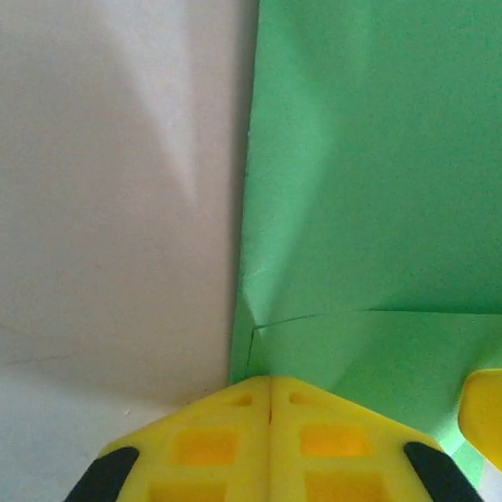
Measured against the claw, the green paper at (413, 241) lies right.
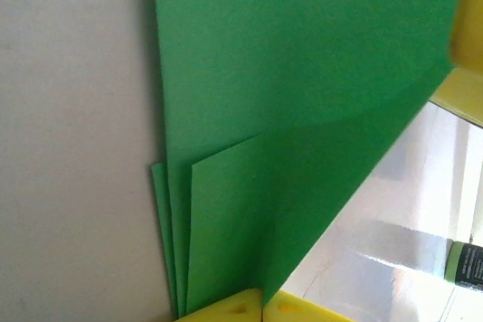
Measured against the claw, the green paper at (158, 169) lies left.
